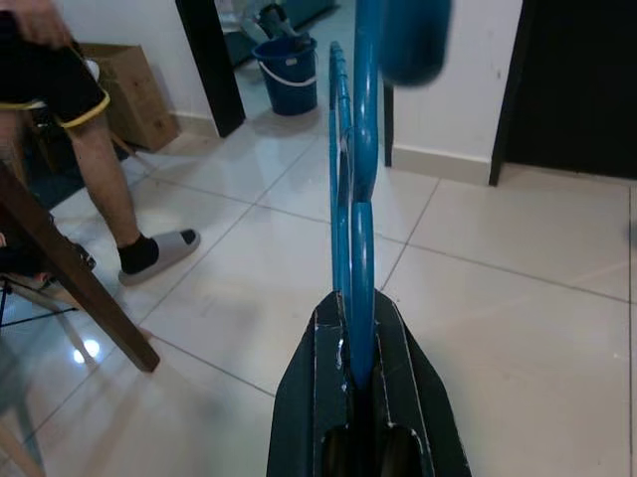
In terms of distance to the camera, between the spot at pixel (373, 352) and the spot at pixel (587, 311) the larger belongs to the spot at pixel (587, 311).
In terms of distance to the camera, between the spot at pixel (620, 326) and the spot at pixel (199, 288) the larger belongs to the spot at pixel (199, 288).
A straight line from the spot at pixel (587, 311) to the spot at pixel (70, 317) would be 49.2 inches long.
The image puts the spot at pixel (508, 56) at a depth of 37.3 inches.
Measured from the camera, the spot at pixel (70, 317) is 41.4 inches away.
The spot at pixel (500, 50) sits 37.3 inches from the camera.
